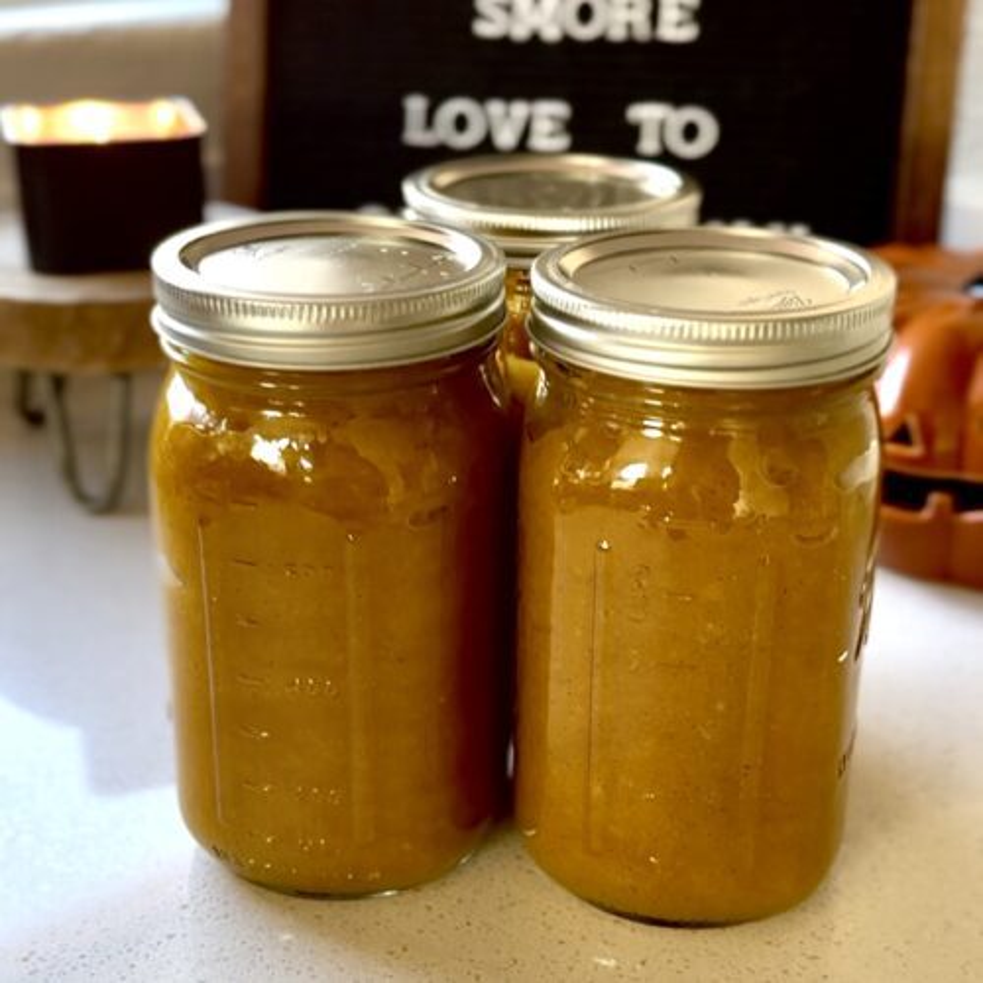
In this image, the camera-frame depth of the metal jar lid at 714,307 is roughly 59cm.
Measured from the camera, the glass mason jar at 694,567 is 59cm away.
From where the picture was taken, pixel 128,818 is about 68cm away.
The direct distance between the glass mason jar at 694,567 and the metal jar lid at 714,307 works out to 7cm.
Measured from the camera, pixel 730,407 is 58cm away.
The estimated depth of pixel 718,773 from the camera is 61cm.
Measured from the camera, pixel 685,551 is 59cm away.
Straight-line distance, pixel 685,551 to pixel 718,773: 7cm.
